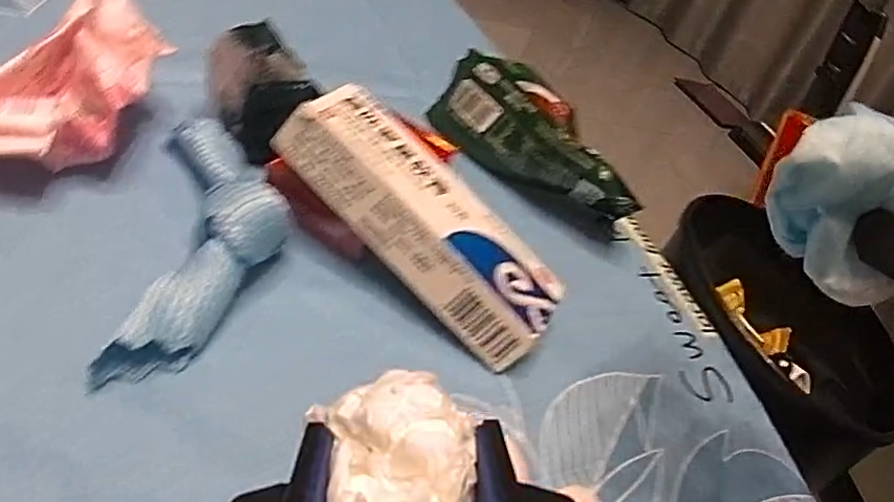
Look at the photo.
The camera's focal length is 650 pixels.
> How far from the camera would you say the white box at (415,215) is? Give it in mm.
~252 millimetres.
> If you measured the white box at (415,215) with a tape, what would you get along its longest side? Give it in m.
~0.132 metres.
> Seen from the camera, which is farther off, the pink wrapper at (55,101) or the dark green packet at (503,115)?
The dark green packet.
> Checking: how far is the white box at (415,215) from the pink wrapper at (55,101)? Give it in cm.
~16.2 centimetres.
